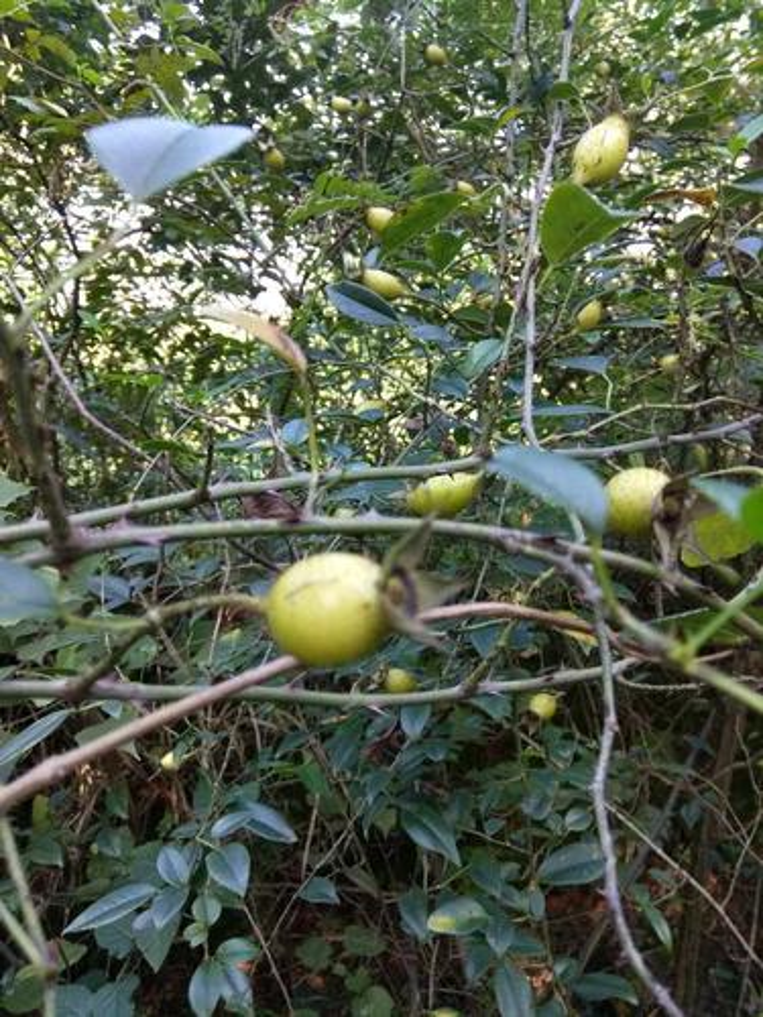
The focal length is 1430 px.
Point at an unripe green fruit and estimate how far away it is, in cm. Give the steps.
Pixel: (328, 609)
Opposite edges: (269, 627), (381, 592)
Size in the image = √((381 − 269)² + (627 − 592)²) = 117 px
Real size ≈ 2.5 cm
Distance = focal length × real size ÷ size in the image = 1430 × 2.5 ÷ 117 = 30.6 cm
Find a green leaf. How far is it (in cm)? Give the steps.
Pixel: (159, 151)
Opposite edges: (96, 157), (251, 139)
Size in the image = √((251 − 96)² + (157 − 139)²) = 156 px
Real size ≈ 3.6 cm
Distance = focal length × real size ÷ size in the image = 1430 × 3.6 ÷ 156 = 33.0 cm
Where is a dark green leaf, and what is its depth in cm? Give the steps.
Pixel: (554, 481)
Opposite edges: (497, 452), (607, 509)
Size in the image = √((607 − 497)² + (509 − 452)²) = 124 px
Real size ≈ 2.7 cm
Distance = focal length × real size ÷ size in the image = 1430 × 2.7 ÷ 124 = 31.1 cm
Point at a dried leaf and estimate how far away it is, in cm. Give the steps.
Pixel: (261, 332)
Opposite edges: (200, 308), (306, 361)
Size in the image = √((306 − 200)² + (361 − 308)²) = 119 px
Real size ≈ 3.2 cm
Distance = focal length × real size ÷ size in the image = 1430 × 3.2 ÷ 119 = 38.5 cm
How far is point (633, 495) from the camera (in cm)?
38.9
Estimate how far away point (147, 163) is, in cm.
32.6
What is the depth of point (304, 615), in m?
0.305
